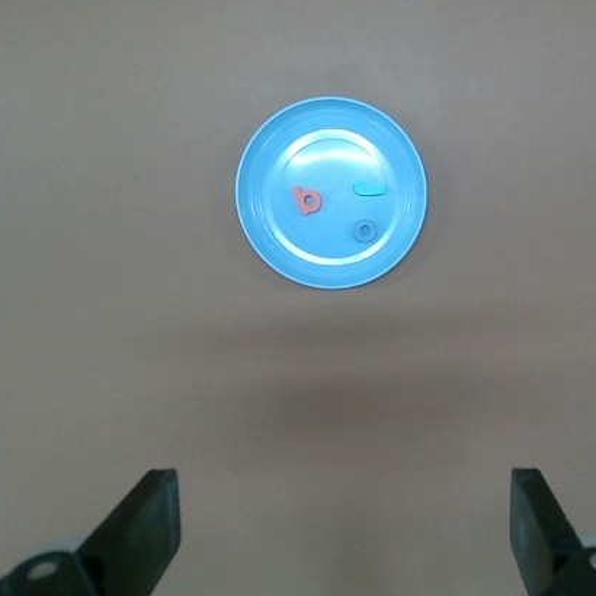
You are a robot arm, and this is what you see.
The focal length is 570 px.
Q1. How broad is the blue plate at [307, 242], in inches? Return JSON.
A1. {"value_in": 7.8}

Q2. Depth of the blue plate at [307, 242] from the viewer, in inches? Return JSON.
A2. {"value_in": 23.8}

